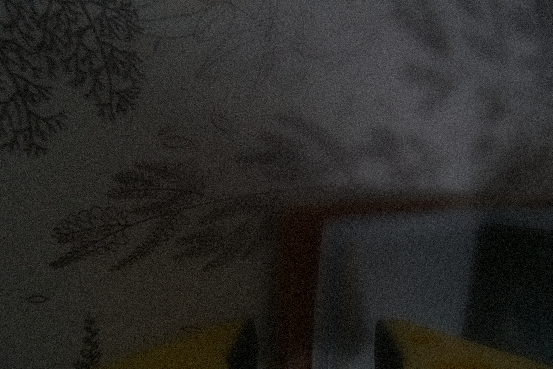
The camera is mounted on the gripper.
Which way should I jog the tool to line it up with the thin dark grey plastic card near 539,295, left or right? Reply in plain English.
Right for the thin dark grey plastic card near 539,295.

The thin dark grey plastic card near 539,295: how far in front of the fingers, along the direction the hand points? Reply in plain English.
Roughly 2 centimetres.

